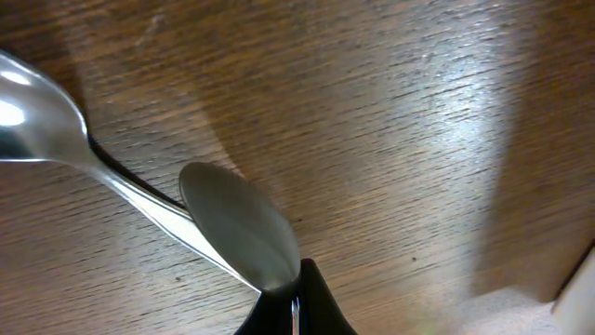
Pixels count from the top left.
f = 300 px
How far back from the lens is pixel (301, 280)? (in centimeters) Approximately 7.7 centimeters.
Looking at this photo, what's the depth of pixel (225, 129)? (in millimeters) 70 millimeters, roughly.
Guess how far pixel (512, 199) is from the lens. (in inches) It's 4.3 inches away.
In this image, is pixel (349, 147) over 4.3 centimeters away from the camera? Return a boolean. True
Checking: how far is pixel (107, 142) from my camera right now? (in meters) It's 0.065 meters away.
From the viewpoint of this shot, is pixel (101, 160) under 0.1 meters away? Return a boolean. True
